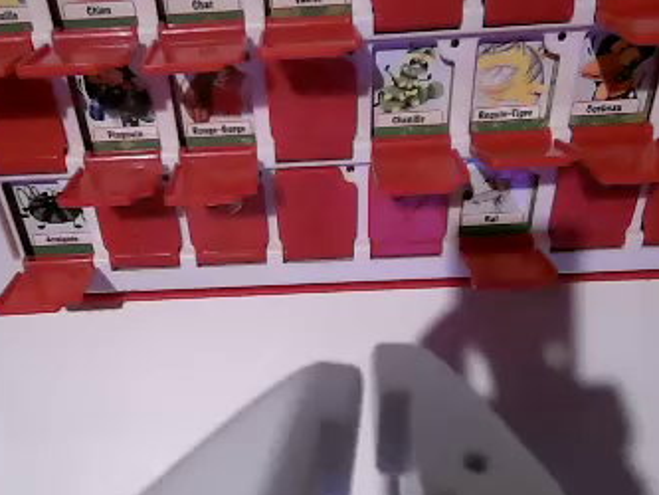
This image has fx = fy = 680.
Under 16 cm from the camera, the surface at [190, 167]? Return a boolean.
False
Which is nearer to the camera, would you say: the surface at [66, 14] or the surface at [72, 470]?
The surface at [66, 14]
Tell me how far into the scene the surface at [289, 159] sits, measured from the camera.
22.6 cm
